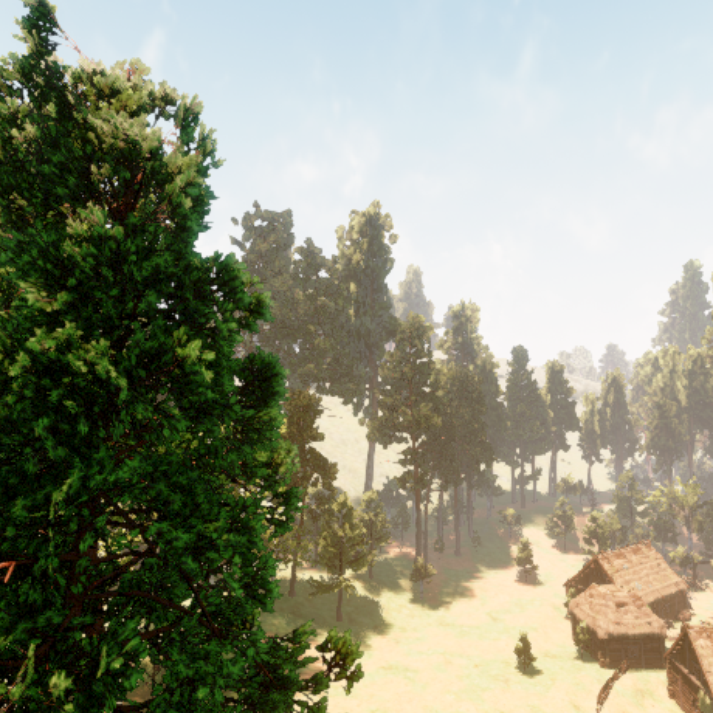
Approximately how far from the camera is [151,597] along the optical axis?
32.8 feet

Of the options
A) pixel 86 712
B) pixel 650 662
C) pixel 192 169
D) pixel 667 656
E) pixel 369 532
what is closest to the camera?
pixel 86 712

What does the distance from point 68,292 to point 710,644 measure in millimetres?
53360

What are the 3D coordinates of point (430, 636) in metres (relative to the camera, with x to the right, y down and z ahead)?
(8.15, 30.71, 54.95)

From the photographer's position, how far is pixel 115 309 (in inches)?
340

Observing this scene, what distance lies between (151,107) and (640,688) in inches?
2298

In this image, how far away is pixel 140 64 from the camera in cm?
1969

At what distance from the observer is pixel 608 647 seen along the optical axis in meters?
49.0

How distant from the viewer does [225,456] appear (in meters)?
11.1

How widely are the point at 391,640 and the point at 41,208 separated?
2225 inches

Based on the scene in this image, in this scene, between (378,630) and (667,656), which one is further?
(378,630)

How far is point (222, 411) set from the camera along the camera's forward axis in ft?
31.6

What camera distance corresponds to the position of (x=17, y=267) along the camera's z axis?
29.7 ft

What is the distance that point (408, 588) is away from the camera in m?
66.0

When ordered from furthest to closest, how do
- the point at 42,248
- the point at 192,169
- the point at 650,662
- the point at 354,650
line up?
the point at 650,662 > the point at 354,650 > the point at 192,169 > the point at 42,248

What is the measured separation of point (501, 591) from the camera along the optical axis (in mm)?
66811

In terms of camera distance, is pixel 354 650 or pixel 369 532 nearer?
pixel 354 650

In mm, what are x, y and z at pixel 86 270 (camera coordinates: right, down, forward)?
(-4297, -1374, 7956)

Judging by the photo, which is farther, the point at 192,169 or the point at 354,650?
the point at 354,650

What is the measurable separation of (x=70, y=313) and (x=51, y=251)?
156 centimetres

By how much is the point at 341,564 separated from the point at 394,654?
34.3 feet

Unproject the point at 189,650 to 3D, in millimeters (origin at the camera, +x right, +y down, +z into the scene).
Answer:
(-2661, 4701, 8096)

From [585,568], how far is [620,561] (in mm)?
4418
